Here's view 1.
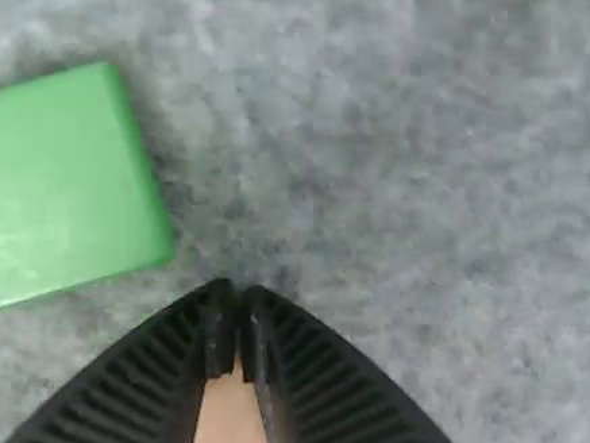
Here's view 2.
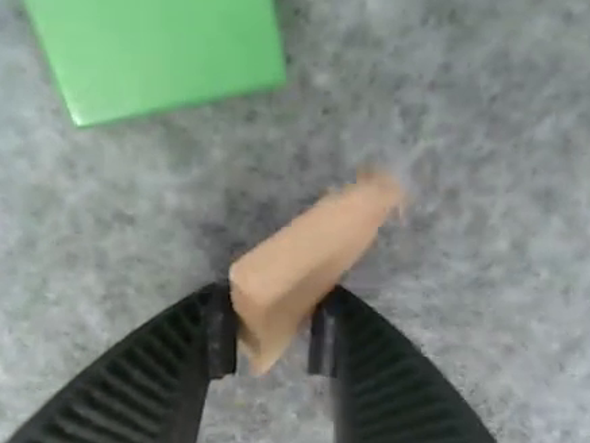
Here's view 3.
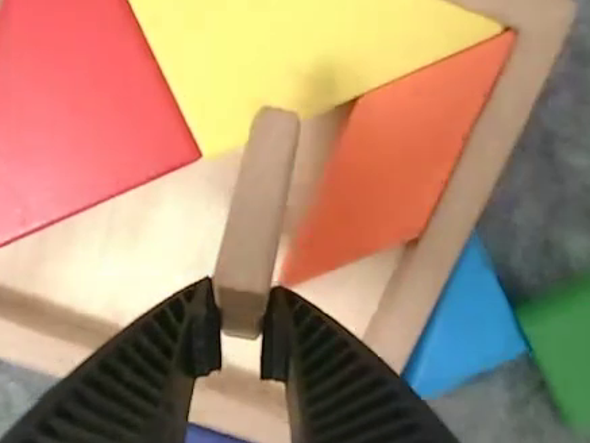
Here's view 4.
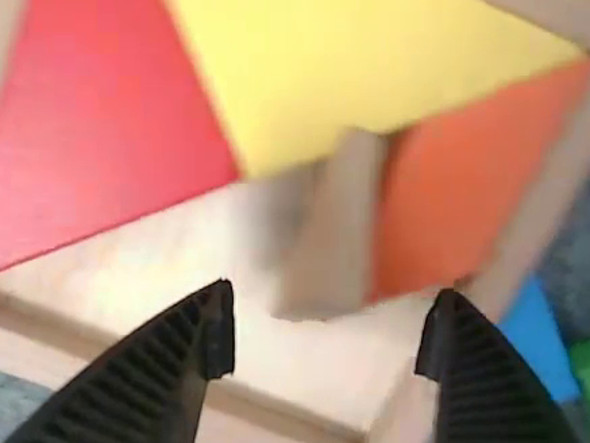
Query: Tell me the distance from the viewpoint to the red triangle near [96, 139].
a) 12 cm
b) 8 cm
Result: a) 12 cm
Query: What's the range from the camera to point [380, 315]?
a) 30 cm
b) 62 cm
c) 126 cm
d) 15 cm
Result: d) 15 cm
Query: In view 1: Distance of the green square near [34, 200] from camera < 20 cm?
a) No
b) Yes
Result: b) Yes
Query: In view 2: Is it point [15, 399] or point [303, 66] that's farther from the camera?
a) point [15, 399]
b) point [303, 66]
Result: a) point [15, 399]
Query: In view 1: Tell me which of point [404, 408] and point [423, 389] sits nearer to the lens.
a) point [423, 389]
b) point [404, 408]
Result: b) point [404, 408]
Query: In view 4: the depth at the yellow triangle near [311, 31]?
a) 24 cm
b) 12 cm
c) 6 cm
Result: b) 12 cm
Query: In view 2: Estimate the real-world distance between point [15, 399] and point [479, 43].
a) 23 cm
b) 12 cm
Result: b) 12 cm
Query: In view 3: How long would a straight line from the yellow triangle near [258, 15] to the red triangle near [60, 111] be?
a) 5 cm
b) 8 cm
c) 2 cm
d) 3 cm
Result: a) 5 cm
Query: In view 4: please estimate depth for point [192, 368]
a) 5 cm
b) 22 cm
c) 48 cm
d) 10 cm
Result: d) 10 cm
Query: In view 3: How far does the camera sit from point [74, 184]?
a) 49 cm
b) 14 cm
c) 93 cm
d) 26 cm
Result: b) 14 cm
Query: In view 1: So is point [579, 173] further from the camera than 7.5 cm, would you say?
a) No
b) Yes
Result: b) Yes
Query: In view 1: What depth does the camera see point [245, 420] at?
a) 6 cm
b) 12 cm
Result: b) 12 cm
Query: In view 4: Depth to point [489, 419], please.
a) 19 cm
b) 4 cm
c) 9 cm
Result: c) 9 cm
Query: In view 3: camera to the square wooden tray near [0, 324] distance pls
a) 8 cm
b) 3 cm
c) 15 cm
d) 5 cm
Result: c) 15 cm
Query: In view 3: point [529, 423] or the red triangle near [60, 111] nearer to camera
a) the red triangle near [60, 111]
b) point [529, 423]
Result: a) the red triangle near [60, 111]
